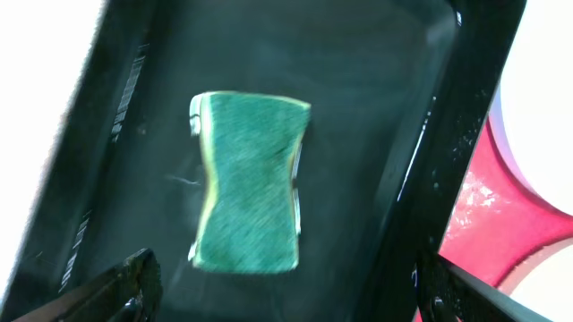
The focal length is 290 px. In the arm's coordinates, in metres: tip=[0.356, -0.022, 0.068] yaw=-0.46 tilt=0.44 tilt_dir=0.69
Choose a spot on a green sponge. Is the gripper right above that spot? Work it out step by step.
Green sponge: at (253, 123)
Going straight down, the gripper lands at: (265, 222)
Error right in the image: about -0.006 m
Error up in the image: about 0.050 m
Image right, in the arm's axes = (cos(yaw), sin(yaw)) = (cos(-0.46), sin(-0.46)) = (0.896, -0.444)
Image up, in the arm's axes = (-sin(yaw), cos(yaw)) = (0.444, 0.896)
Move = error right * image right + error up * image up = -0.006 * (0.896, -0.444) + 0.050 * (0.444, 0.896) = (0.017, 0.047) m
New position = tip + move = (0.356, -0.022) + (0.017, 0.047) = (0.373, 0.025) m
Distance to move = sqrt(0.017^2 + 0.047^2) = 0.050 m
Lined up (within 0.02 m)? 0.050 >= 0.02, so no
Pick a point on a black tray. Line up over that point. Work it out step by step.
Black tray: at (390, 63)
Going straight down, the gripper lands at: (265, 222)
Error right in the image: about 0.081 m
Error up in the image: about 0.091 m
Image right, in the arm's axes = (cos(yaw), sin(yaw)) = (cos(-0.46), sin(-0.46)) = (0.896, -0.444)
Image up, in the arm's axes = (-sin(yaw), cos(yaw)) = (0.444, 0.896)
Move = error right * image right + error up * image up = 0.081 * (0.896, -0.444) + 0.091 * (0.444, 0.896) = (0.113, 0.046) m
New position = tip + move = (0.356, -0.022) + (0.113, 0.046) = (0.469, 0.024) m
Distance to move = sqrt(0.113^2 + 0.046^2) = 0.122 m
Lined up already (within 0.02 m)? 0.122 >= 0.02, so no
